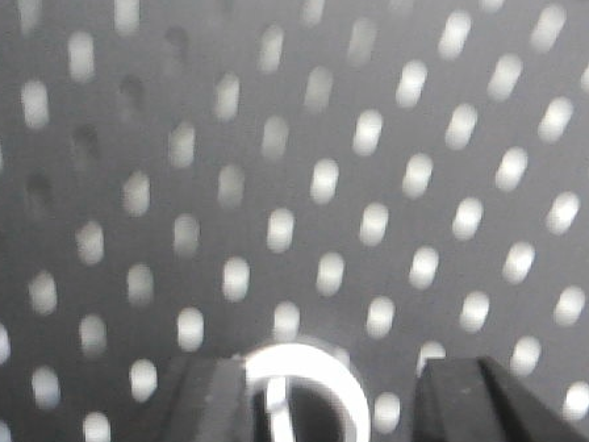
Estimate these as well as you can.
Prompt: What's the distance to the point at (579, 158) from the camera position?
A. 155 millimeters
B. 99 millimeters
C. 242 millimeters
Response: A

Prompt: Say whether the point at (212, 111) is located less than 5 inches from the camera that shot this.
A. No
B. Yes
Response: A

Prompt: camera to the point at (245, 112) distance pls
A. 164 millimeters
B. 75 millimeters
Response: A

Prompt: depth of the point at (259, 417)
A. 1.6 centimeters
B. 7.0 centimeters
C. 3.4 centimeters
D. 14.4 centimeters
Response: D

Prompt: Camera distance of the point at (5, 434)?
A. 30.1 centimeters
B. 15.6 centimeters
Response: B

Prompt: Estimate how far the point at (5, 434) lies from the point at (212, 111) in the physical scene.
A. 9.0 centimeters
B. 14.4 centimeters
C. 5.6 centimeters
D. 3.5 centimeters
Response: A

